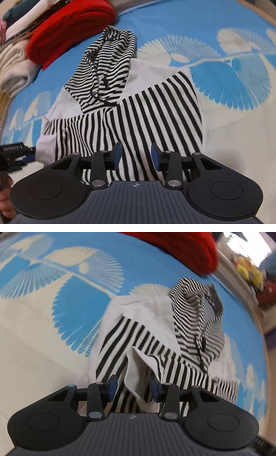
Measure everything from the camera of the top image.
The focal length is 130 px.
Which is the more distant of the folded red garment at pixel (69,27) and the small black-and-white striped hoodie at pixel (138,110)? -> the folded red garment
The surface at (122,169) is how far from the camera (centimeters)? Roughly is fine. -> 23 cm
Find the depth of the surface at (130,157). (Unit: centimeters) Roughly is fine. -> 23 cm
Kindly provide the distance between the small black-and-white striped hoodie at pixel (138,110) and the surface at (126,173). (Unit: centimeters) Roughly is fine. -> 13 cm
The surface at (243,157) is how far from the camera (centimeters)? Roughly is fine. -> 17 cm
Work out how far the surface at (126,173) is from the camera's viewpoint. (Unit: centimeters) Roughly is fine. -> 22 cm
